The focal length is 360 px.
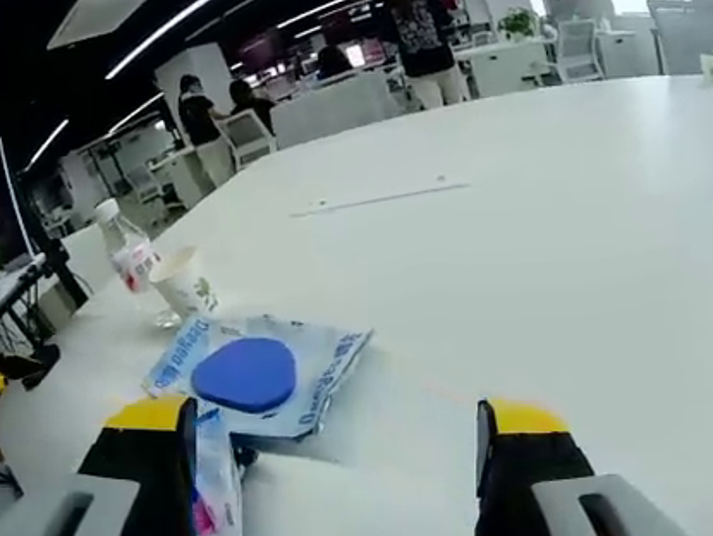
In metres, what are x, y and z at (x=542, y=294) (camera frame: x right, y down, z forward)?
(0.151, 0.023, 0.266)

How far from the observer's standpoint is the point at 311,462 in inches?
8.33

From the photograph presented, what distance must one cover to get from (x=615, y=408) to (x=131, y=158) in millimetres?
5599

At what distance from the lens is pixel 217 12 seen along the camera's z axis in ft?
13.037

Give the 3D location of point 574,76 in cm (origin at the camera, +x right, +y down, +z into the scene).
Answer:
(177.5, -147.7, 219.8)

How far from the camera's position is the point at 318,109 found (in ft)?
3.857

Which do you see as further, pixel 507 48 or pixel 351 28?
pixel 351 28

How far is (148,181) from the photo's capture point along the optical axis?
4.051 meters

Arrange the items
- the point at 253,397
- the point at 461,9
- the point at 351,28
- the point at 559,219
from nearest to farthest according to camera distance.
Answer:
1. the point at 253,397
2. the point at 559,219
3. the point at 351,28
4. the point at 461,9

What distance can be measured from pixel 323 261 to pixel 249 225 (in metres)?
0.263

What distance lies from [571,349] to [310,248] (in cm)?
34.8

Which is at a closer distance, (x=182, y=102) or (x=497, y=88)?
(x=497, y=88)

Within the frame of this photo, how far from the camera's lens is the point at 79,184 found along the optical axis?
3.991 m

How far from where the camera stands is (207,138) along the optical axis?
3.258m

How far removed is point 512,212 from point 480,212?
1.60 inches

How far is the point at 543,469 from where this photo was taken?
67mm

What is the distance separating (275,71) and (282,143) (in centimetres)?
262.5

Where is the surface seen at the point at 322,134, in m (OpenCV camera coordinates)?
(-0.116, -0.463, 1.196)

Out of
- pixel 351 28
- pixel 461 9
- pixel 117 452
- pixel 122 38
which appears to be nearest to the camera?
pixel 117 452

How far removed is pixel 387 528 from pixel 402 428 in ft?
0.227

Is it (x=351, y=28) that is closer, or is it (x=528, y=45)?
(x=528, y=45)

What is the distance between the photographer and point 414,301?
12.50 inches

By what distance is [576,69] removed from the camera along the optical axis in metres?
2.167
